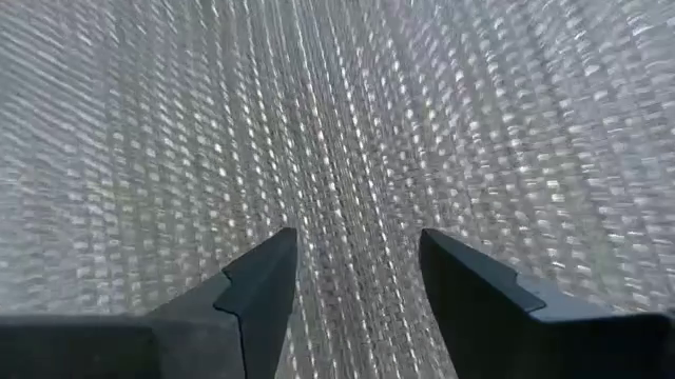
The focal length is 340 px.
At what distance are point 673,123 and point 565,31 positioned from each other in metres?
0.056

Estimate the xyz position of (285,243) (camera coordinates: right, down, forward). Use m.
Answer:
(-0.014, 0.014, 0.090)

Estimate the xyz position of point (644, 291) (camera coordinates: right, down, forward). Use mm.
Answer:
(110, 36, 121)

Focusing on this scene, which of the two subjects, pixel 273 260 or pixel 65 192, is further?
pixel 65 192

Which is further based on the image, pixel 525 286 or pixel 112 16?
pixel 112 16

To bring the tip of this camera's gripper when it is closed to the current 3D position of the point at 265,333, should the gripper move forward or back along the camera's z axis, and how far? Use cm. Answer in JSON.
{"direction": "back", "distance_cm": 3.7}

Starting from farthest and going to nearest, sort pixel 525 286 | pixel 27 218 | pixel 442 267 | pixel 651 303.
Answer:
pixel 27 218 → pixel 651 303 → pixel 442 267 → pixel 525 286

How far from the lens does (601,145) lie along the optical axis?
0.134 meters

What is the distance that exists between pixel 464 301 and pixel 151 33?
18.8 centimetres

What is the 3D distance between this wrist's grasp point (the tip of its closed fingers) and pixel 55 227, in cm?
14.8

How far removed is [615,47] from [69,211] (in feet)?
0.829

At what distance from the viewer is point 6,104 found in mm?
168

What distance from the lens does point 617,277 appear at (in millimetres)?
122

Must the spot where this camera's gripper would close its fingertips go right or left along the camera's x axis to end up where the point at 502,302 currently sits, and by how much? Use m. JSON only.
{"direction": "right", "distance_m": 0.020}

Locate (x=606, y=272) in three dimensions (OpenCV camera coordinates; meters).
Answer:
(0.099, 0.030, 0.123)

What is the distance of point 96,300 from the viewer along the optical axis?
0.144 m

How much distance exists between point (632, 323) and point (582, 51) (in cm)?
14.7

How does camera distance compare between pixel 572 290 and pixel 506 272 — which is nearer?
pixel 506 272

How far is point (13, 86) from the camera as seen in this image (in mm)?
171

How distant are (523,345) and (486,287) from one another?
1.3cm

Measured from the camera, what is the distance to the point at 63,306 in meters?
0.144

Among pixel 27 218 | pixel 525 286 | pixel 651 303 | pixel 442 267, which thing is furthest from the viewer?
pixel 27 218

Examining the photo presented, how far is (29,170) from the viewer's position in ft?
0.532

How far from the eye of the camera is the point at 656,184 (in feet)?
0.421

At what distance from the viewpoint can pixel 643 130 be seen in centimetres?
13.3

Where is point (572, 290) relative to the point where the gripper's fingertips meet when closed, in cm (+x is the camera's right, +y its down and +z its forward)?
(7.5, 1.8, 1.4)

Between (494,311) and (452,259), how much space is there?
0.018 meters
